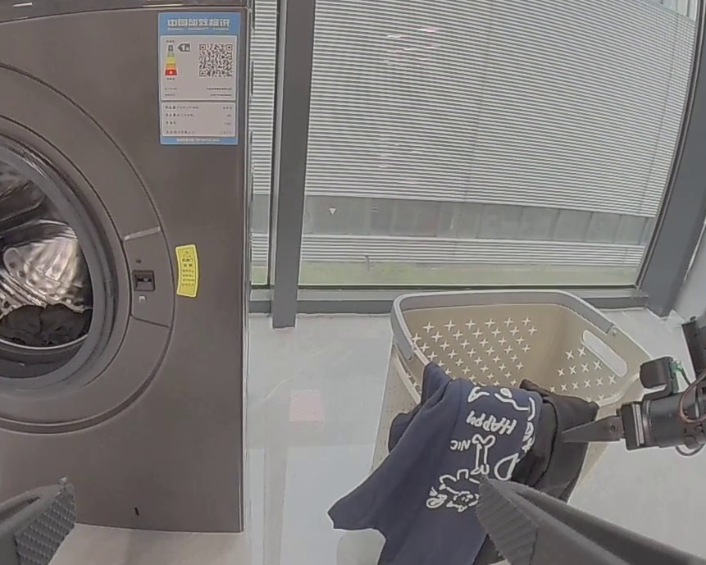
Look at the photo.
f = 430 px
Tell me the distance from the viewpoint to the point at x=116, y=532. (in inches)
The camera is 22 in from the point at x=116, y=532.

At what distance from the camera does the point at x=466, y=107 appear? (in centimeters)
118 cm.

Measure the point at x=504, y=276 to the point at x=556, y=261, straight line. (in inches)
Roughly 9 in in a straight line.

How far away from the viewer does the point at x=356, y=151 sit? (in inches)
Looks like 46 in.

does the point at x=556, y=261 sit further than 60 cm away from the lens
yes

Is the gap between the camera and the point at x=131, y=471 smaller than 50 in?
yes

